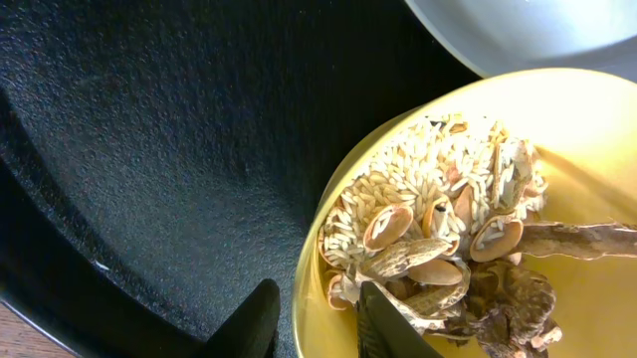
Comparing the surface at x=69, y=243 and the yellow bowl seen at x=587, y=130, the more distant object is the surface at x=69, y=243.
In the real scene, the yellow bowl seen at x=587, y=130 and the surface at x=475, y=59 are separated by 38 mm, point to point.
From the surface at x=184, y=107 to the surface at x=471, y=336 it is 123 mm.
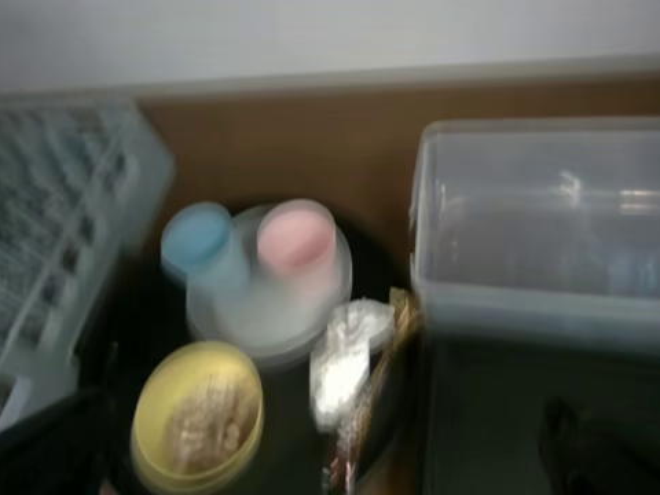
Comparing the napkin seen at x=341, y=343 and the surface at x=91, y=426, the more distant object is the napkin seen at x=341, y=343.
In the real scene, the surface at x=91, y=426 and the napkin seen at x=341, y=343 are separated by 331 mm, point to point.
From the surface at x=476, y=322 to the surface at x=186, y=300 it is 317 mm.
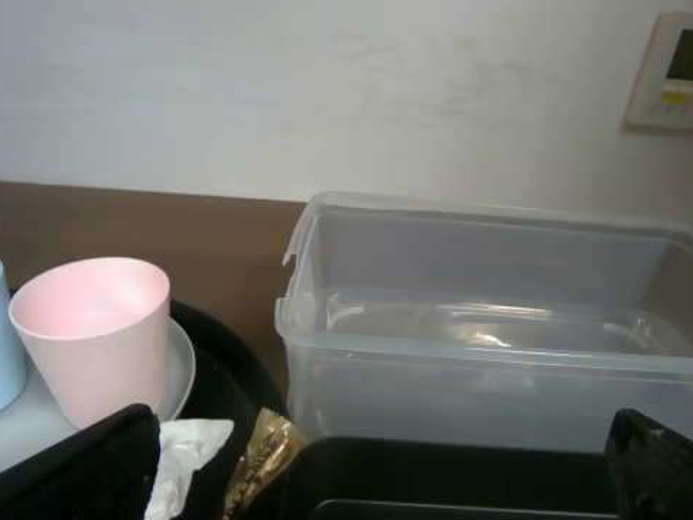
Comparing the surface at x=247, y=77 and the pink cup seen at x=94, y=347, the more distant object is the surface at x=247, y=77.
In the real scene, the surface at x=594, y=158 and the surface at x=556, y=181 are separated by 54 mm, point to point.
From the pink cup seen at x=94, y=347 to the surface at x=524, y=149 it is 520 mm.
